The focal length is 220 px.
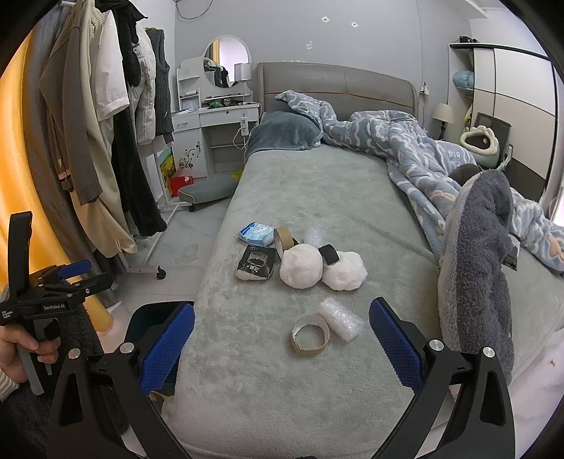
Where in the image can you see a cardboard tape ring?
[310, 334]

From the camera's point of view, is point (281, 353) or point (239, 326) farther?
point (239, 326)

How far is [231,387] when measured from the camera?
19.8cm

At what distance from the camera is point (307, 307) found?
0.965 ft

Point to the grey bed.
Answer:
(328, 201)

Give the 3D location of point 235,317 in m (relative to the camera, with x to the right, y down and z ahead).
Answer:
(-0.064, 0.110, 0.282)

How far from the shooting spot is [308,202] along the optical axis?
1.826ft

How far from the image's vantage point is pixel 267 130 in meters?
1.09

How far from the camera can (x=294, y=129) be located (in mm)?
1077

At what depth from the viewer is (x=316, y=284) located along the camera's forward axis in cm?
32.8

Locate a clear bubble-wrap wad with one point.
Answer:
(340, 319)

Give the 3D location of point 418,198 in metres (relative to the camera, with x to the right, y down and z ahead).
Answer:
(0.359, -0.102, 0.478)

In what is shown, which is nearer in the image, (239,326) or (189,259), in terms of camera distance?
(239,326)

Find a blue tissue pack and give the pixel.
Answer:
[256, 233]

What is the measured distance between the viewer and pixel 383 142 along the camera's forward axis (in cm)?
84.8

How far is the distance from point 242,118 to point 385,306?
5.654ft

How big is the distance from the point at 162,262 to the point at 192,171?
1003 millimetres

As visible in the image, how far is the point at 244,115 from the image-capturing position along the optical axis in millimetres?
1481

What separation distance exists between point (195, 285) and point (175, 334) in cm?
89.0

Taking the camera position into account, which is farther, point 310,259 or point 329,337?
point 310,259

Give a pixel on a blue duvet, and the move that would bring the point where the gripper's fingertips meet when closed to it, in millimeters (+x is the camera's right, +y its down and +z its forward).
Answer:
(405, 155), offset (435, -323, 500)

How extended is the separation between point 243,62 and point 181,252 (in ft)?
5.49

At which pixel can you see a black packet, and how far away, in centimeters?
(255,267), 33.0 centimeters
